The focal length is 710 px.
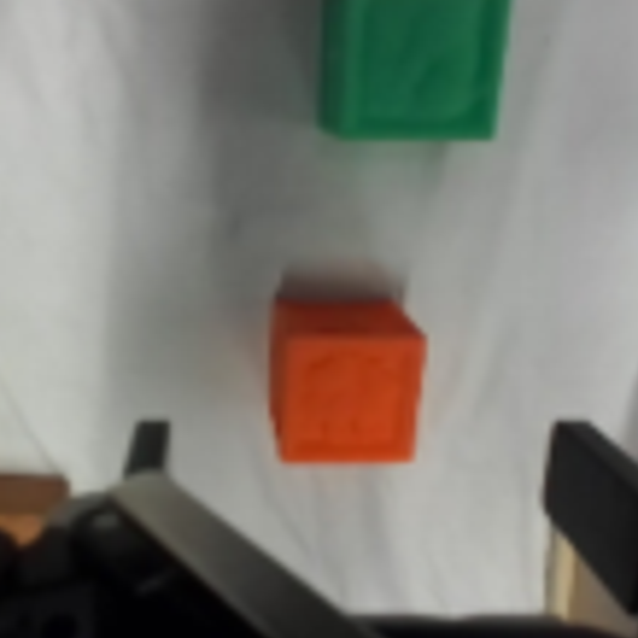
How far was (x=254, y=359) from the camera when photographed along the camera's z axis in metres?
0.330

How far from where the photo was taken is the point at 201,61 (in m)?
0.286

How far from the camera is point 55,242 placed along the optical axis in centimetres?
29.8

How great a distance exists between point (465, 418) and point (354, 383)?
0.096 m

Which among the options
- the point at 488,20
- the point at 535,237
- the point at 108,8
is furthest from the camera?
the point at 535,237

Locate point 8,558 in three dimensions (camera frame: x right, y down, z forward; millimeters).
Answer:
(-43, 34, 93)

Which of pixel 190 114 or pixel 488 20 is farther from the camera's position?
pixel 190 114

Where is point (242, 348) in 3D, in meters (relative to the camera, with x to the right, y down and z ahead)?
(-0.036, 0.014, 0.327)

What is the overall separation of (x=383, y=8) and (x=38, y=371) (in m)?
0.210

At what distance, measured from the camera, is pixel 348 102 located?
24.9 cm

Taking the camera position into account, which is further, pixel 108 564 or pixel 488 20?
pixel 488 20

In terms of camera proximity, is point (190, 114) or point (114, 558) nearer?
point (114, 558)

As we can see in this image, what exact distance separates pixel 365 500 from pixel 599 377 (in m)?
0.127

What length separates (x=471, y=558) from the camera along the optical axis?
15.12 inches

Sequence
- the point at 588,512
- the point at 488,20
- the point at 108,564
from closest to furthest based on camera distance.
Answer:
the point at 108,564
the point at 588,512
the point at 488,20

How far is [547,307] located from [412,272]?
0.066m

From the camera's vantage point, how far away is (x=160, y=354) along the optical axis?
1.055 ft

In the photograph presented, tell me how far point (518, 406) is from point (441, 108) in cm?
16.6

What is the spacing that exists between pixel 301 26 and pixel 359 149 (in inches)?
2.15

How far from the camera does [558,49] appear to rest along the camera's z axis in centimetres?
30.8

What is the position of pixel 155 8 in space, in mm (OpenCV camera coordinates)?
(-65, -122, 277)

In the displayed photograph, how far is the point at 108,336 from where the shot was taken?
0.315 meters

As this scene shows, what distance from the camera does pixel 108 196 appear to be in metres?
0.296
